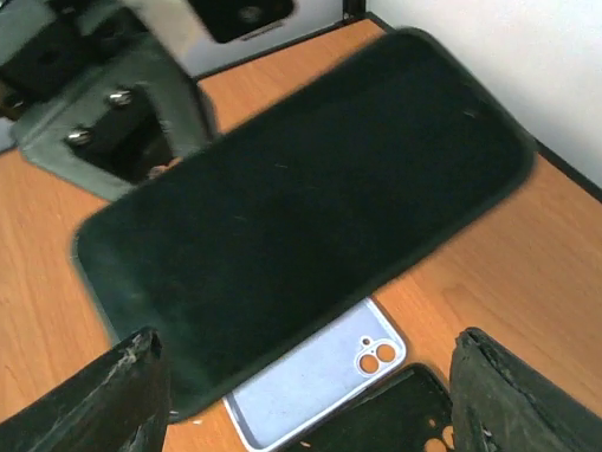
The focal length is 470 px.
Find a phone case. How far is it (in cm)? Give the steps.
Position in the image: (327, 372)
Edges: (238, 432), (392, 326)
Apparent size = √((392 − 238)² + (432 − 326)²) = 187 px
Actual size ≈ 15.3 cm
Distance from the camera = focal length × actual size ÷ apparent size = 470 × 15.3 ÷ 187 = 38.5 cm
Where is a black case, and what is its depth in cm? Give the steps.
Position in the image: (237, 253)
Edges: (113, 336), (479, 85)
Apparent size = √((479 − 113)² + (336 − 85)²) = 444 px
Actual size ≈ 14.9 cm
Distance from the camera = focal length × actual size ÷ apparent size = 470 × 14.9 ÷ 444 = 15.8 cm
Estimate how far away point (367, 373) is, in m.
0.38
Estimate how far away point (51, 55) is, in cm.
16.5
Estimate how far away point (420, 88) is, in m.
0.17
